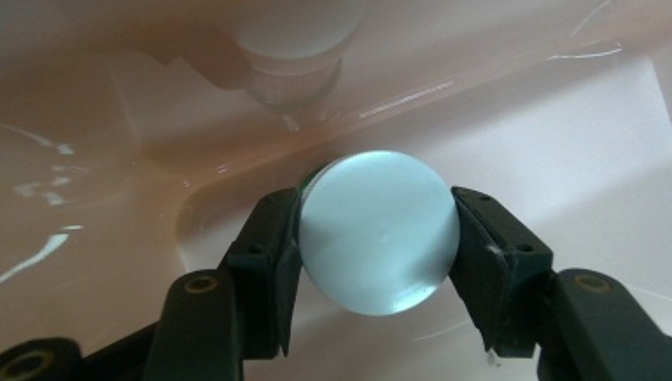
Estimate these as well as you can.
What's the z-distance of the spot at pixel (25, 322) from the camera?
13.7 centimeters

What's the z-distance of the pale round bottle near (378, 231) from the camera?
9.2 centimeters

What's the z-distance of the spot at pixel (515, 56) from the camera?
14.8 centimeters

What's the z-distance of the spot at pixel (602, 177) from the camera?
15.5 centimeters

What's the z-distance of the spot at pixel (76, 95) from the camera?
13.4 centimeters

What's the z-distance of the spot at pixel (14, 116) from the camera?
13.2 centimeters

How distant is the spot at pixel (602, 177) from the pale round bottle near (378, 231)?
11.9 centimeters

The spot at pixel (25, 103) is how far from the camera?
13.2 centimeters

